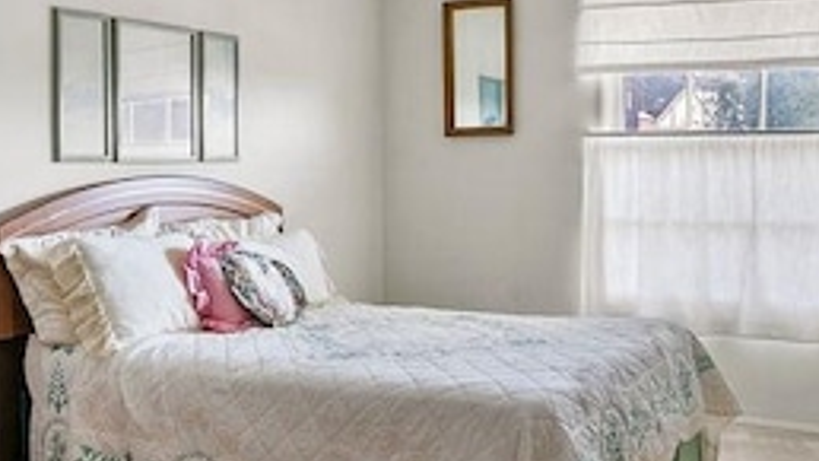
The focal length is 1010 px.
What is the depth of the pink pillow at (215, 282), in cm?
374.4
